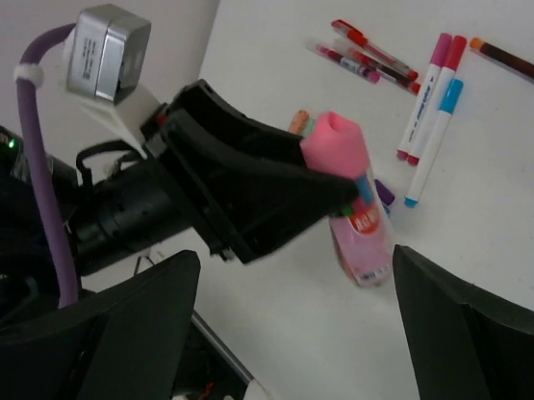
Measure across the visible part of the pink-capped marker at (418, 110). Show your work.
True size ~ 12.2 cm
Opposite edges: (401, 158), (447, 34)
Apparent size = sqrt((447 - 401)**2 + (158 - 34)**2) = 132 px
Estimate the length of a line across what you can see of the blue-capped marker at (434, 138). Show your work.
True size ~ 12.2 cm
Opposite edges: (408, 205), (458, 79)
Apparent size = sqrt((458 - 408)**2 + (205 - 79)**2) = 136 px
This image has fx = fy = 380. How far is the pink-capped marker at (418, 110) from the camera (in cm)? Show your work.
Depth = focal length * true size / apparent size = 380 * 12.2 / 132 = 35.1 cm
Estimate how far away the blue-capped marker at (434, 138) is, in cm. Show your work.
Depth = focal length * true size / apparent size = 380 * 12.2 / 136 = 34.1 cm
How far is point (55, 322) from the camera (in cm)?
7.9
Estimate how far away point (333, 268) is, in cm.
42.4
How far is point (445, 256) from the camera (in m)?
0.336
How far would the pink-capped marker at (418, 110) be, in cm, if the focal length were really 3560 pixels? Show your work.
Depth = focal length * true size / apparent size = 3560 * 12.2 / 132 = 329.0 cm
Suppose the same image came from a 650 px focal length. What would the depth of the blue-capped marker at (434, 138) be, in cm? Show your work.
Depth = focal length * true size / apparent size = 650 * 12.2 / 136 = 58.3 cm
